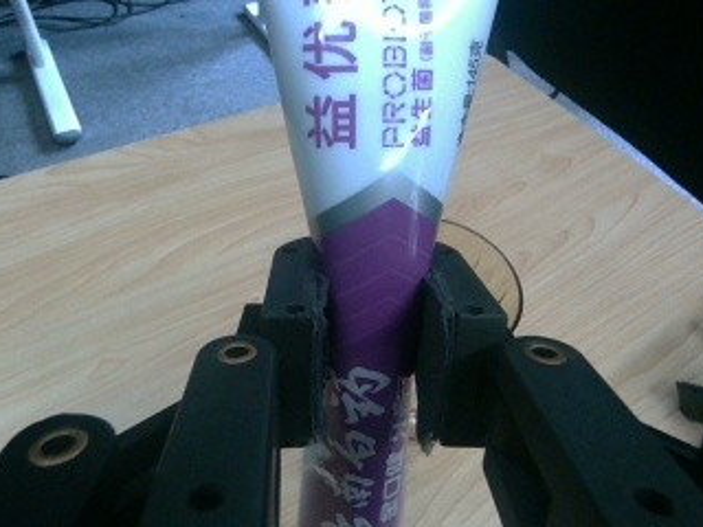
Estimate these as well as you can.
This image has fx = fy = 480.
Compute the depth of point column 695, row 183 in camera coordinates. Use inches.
Around 45.0 inches.
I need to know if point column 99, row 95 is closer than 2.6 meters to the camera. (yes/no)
Yes
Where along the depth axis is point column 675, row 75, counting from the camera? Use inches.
42.8 inches, roughly.
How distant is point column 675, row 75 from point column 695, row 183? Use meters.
Looks like 0.247 meters.
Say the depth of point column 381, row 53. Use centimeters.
Looks like 7.4 centimeters.
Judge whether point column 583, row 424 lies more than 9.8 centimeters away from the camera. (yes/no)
No
